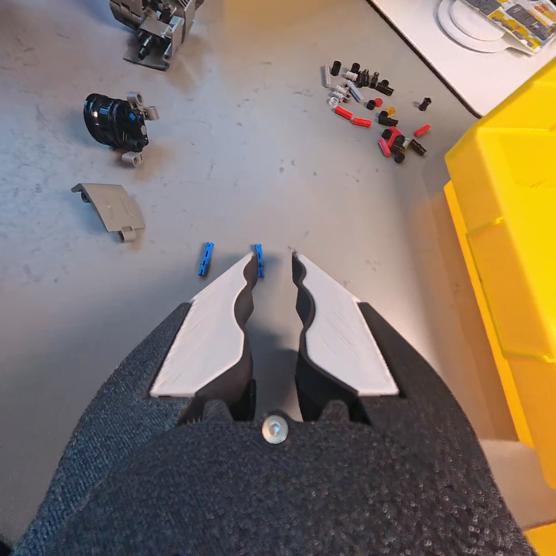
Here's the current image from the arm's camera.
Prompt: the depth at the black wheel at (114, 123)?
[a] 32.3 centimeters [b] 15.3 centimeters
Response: [b] 15.3 centimeters

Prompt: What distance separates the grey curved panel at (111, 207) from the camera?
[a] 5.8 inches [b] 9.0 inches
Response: [a] 5.8 inches

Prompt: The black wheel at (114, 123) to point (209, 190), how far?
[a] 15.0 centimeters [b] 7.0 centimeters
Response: [b] 7.0 centimeters

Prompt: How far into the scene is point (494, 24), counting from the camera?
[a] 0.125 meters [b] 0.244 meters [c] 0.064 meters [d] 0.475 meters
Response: [b] 0.244 meters

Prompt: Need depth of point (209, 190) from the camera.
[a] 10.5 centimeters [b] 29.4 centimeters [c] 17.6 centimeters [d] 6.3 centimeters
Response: [c] 17.6 centimeters

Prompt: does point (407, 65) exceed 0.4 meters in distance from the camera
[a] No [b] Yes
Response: [a] No

